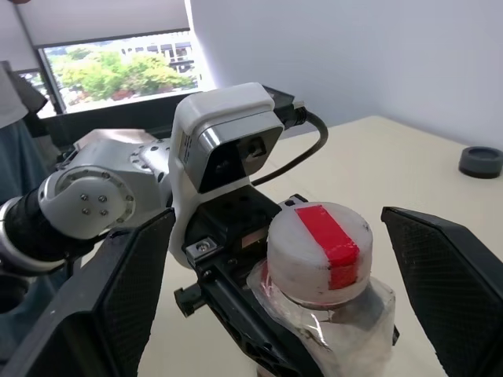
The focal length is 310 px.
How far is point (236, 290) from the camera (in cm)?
12.6
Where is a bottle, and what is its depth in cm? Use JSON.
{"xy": [313, 284], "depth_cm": 9.4}
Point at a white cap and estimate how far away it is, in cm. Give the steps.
Position in the image: (320, 241)
Endpoints: (267, 253), (371, 253)
Apparent size = 371 - 267 = 104 px
Real size ~ 3.3 cm
Distance from the camera = focal length * real size / apparent size = 310 * 3.3 / 104 = 9.8 cm
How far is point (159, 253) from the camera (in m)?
0.088
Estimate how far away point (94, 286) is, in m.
0.061
